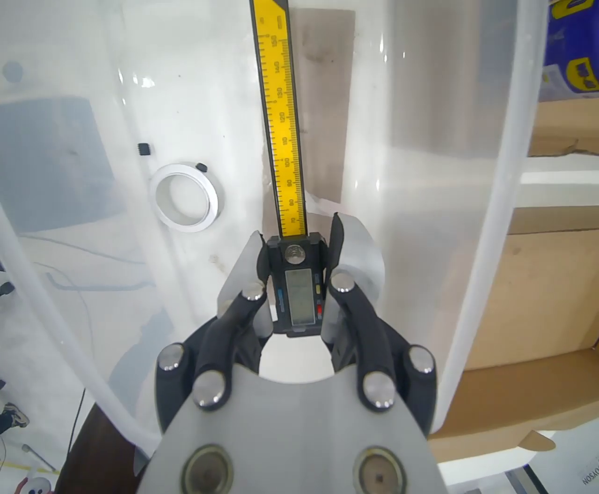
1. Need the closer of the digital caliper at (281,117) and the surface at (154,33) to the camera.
digital caliper at (281,117)
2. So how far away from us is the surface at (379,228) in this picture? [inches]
7.0
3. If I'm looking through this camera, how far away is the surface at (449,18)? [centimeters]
8.0
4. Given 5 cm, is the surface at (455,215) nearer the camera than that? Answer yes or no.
No
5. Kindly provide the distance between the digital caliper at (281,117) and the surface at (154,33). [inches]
4.4
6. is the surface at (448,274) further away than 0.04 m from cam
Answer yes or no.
Yes
